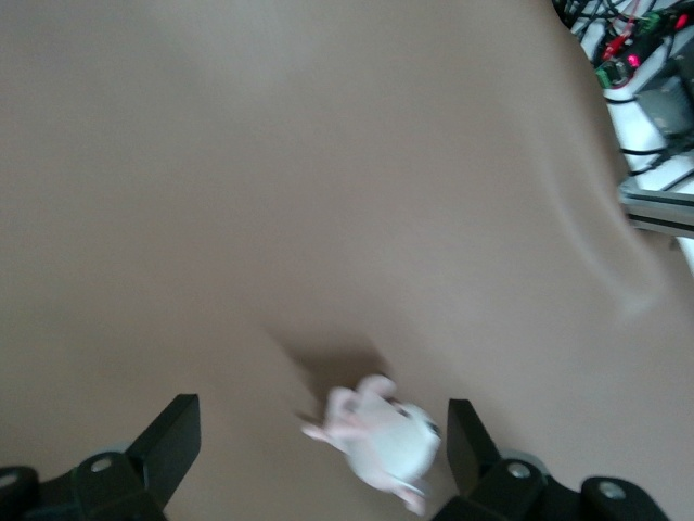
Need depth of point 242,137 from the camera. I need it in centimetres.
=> Roughly 52.8 cm
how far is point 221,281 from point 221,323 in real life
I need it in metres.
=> Roughly 0.062 m
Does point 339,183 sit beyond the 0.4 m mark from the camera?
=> Yes
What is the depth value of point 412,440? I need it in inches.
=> Roughly 23.2 in
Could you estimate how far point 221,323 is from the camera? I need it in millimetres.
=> Roughly 587 mm
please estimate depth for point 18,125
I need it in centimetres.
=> Roughly 50.6 cm
